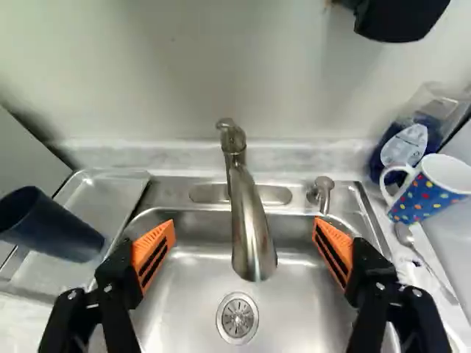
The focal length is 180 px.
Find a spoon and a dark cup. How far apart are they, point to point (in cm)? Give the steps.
Spoon: pixel (405, 235), depth ~ 35.9 cm
Dark cup: pixel (48, 233), depth ~ 27.9 cm
Difference in the image plane ~ 65.6 cm
Depth difference = 35.9 - 27.9 = 8.0 cm
Distance = sqrt(difference in the image plane**2 + depth difference**2) = sqrt(65.6**2 + 8.0**2) = 66.1 cm
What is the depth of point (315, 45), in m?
0.285
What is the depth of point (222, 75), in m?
0.332
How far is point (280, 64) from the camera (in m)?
0.311
